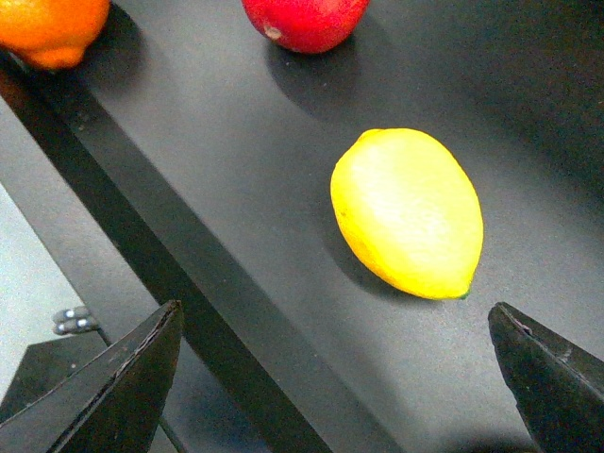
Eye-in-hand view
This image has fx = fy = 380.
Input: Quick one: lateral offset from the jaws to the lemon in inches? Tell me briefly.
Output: Roughly 1.4 in right for the lemon.
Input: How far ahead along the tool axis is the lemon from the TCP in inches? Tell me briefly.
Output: Close to 2.5 in.
